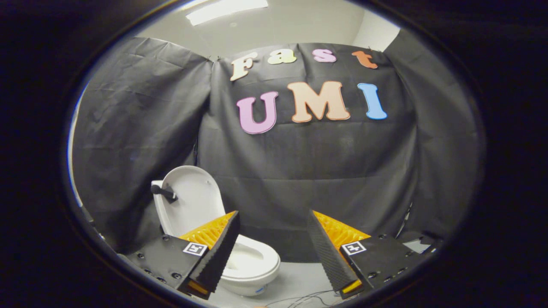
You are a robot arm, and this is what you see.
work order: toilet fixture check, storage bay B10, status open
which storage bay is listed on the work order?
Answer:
the work order lists storage bay B10.
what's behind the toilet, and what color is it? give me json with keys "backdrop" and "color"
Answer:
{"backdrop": "hanging cloth", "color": "black"}
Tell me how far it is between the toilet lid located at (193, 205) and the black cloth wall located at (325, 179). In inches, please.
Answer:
27.7
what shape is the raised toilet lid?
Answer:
a rounded oval
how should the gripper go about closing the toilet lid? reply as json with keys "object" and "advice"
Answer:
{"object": "toilet lid", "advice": "push it forward gently from behind and ease it down so it doesn't slam"}
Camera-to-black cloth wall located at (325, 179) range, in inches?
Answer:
29.3
